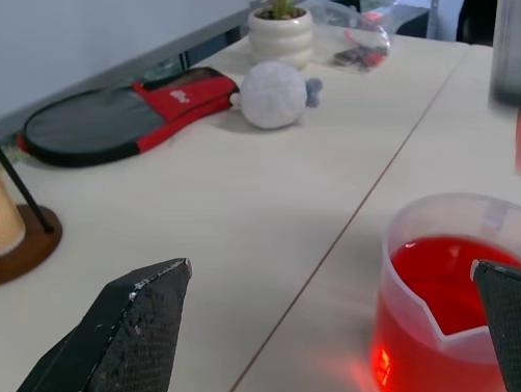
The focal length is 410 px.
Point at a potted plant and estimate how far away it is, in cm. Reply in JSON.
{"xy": [280, 32], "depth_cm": 56.1}
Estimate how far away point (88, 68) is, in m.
0.659
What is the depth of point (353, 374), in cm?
26.0
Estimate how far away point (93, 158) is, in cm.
43.2
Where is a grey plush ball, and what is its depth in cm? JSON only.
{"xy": [272, 95], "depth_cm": 45.2}
